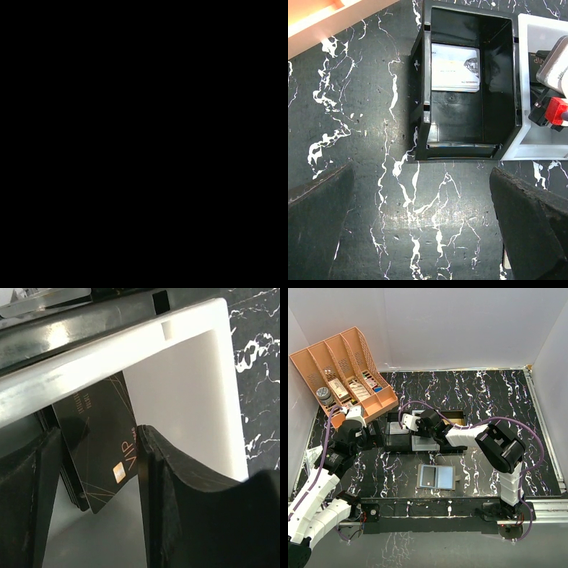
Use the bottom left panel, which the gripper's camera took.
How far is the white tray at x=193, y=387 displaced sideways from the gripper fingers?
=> Right by 4.3 cm
